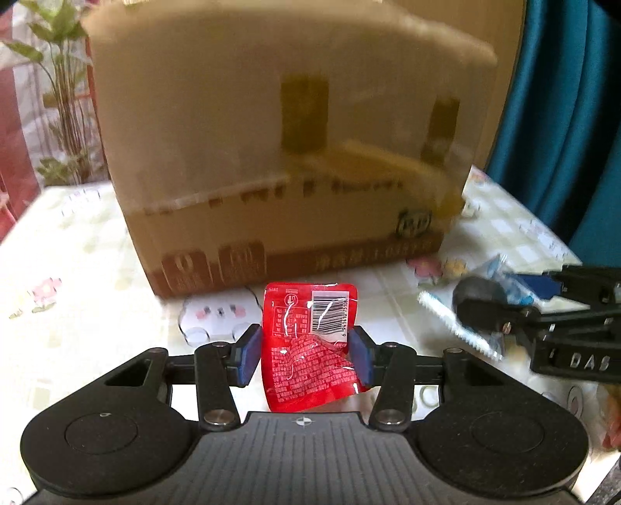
* **measured depth of the point at x=372, y=96:** 16.0 cm
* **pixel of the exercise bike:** not visible
* **taped cardboard box visible:** 1
* **the red snack packet z-depth:** 14.5 cm
